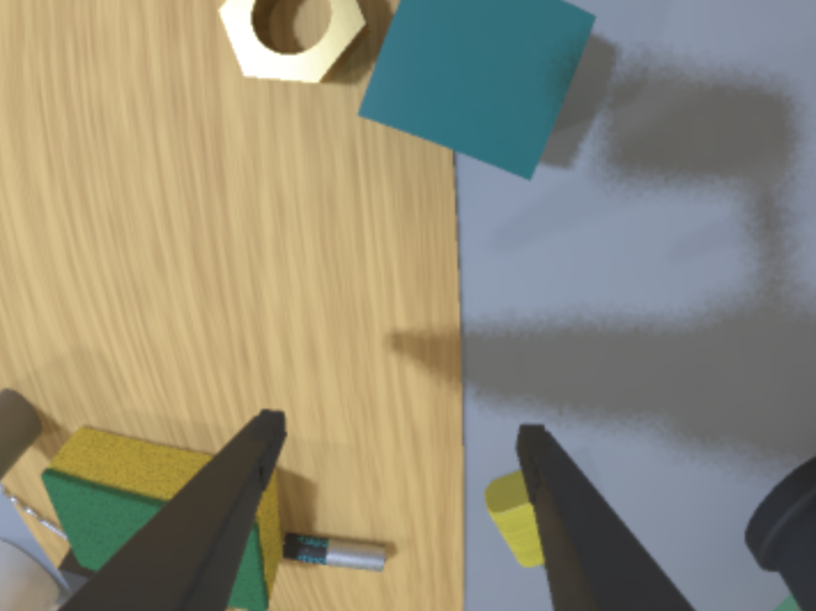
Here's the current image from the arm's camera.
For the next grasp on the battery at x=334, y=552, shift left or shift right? Left.
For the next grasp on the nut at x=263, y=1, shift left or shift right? Left.
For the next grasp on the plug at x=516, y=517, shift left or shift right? Right.
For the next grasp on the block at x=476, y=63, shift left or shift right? Right.
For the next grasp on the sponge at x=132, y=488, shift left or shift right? Left.
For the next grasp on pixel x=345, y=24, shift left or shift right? Left.
